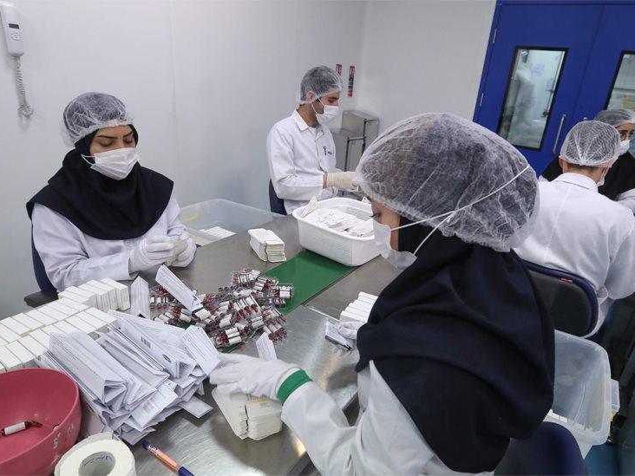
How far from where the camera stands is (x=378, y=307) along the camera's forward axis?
101 centimetres

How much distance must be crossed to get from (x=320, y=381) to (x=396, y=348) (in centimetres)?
46

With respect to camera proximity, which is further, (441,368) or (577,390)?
(577,390)

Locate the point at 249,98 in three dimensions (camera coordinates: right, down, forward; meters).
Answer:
(-0.66, -1.37, 3.85)

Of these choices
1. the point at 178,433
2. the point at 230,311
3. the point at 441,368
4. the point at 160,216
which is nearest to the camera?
the point at 441,368

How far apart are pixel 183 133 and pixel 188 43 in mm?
696

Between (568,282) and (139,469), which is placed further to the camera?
(568,282)

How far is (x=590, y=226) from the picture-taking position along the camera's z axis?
1771mm

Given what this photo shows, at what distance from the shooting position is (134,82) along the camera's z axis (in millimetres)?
2857

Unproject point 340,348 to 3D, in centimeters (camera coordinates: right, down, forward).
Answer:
(8, 39, 138)

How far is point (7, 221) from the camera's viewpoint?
7.96 feet

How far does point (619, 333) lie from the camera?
2940 millimetres

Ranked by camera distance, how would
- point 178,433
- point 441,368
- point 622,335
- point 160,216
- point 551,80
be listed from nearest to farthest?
1. point 441,368
2. point 178,433
3. point 160,216
4. point 622,335
5. point 551,80

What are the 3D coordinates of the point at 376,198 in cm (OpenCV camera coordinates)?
(15, -10, 103)

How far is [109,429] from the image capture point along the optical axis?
92 centimetres

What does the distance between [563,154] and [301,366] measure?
6.20 ft

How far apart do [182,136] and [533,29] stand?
12.7 ft

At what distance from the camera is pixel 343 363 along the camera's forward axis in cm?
131

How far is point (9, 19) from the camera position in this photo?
2.10 metres

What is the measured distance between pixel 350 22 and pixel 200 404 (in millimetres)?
4970

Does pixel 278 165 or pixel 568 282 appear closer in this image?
pixel 568 282

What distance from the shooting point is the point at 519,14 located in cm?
426

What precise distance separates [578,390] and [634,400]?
3.43 ft
